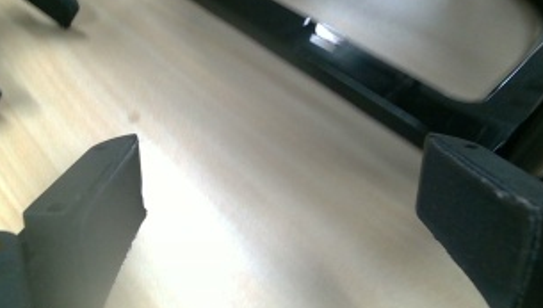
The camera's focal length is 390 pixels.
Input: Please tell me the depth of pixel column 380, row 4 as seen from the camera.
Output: About 25.1 centimeters.
